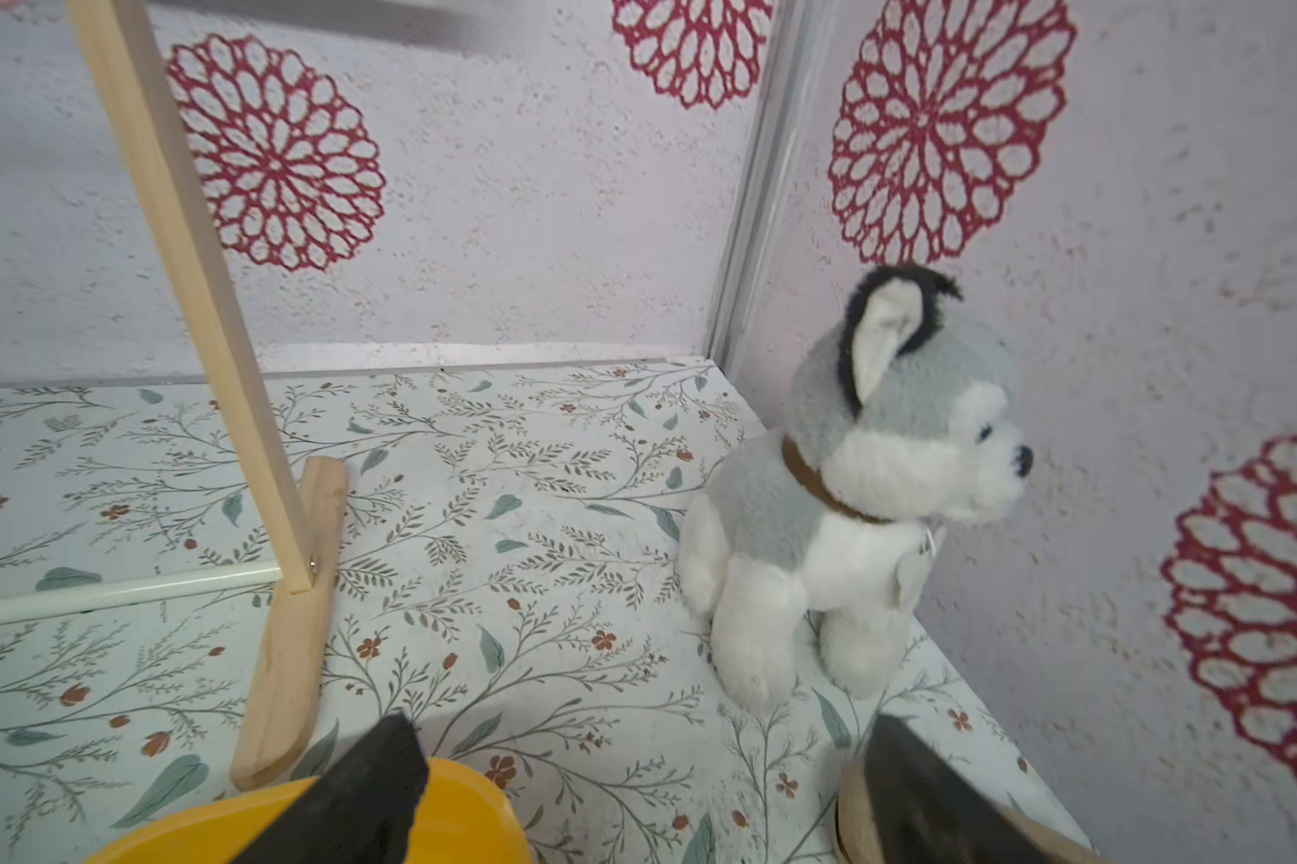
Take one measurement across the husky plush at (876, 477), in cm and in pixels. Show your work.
Real size ≈ 22.3 cm
Edge pixels: (720, 683), (990, 329)
Size in the image = √((990 - 720)² + (683 - 329)²) = 445 px
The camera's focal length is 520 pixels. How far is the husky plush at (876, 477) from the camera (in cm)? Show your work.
Depth = focal length × real size / size in the image = 520 × 22.3 / 445 = 26.1 cm
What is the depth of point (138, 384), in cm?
46.9
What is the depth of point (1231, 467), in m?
0.250
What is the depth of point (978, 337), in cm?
23.0
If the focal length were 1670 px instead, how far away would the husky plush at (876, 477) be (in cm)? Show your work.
Depth = focal length × real size / size in the image = 1670 × 22.3 / 445 = 83.7 cm
